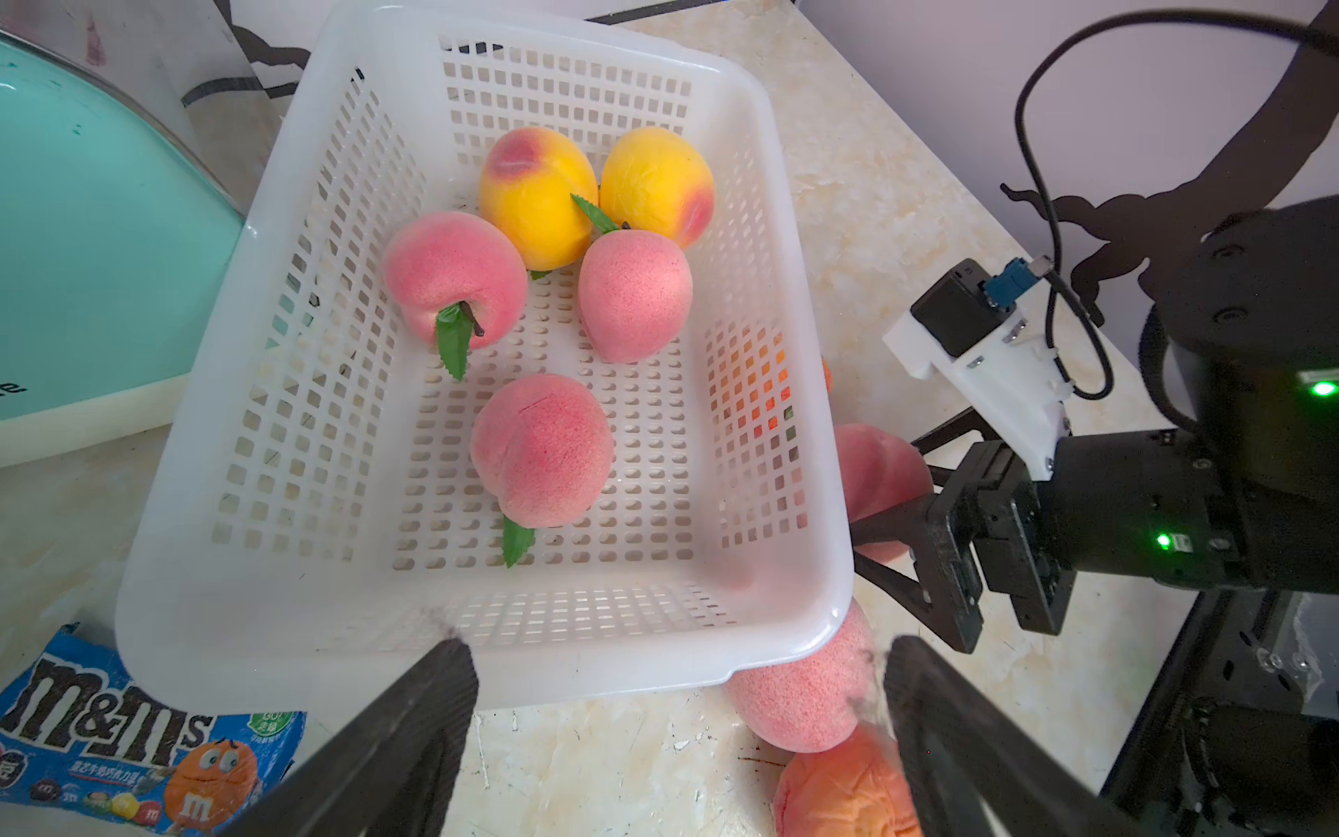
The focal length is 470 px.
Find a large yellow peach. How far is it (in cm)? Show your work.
Position in the image: (657, 187)
Opposite edges: (606, 163), (714, 203)
Size in the image = sqrt((714 - 606)^2 + (203 - 163)^2) = 115 px
Actual size ≈ 7.5 cm
Depth = focal length * actual size / size in the image = 470 * 7.5 / 115 = 30.7 cm
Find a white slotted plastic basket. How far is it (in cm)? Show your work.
Position in the image: (318, 545)
Opposite edges: (193, 371), (812, 323)
Size in the image = sqrt((812 - 193)^2 + (371 - 323)^2) = 621 px
Actual size ≈ 26.6 cm
Depth = focal length * actual size / size in the image = 470 * 26.6 / 621 = 20.1 cm
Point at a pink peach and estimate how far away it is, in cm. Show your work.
Position in the image: (453, 259)
Opposite edges: (403, 312), (513, 245)
Size in the image = sqrt((513 - 403)^2 + (312 - 245)^2) = 129 px
Actual size ≈ 6.8 cm
Depth = focal length * actual size / size in the image = 470 * 6.8 / 129 = 24.8 cm
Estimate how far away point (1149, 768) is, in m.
0.31
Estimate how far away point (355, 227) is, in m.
0.26
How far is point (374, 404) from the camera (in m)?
0.26
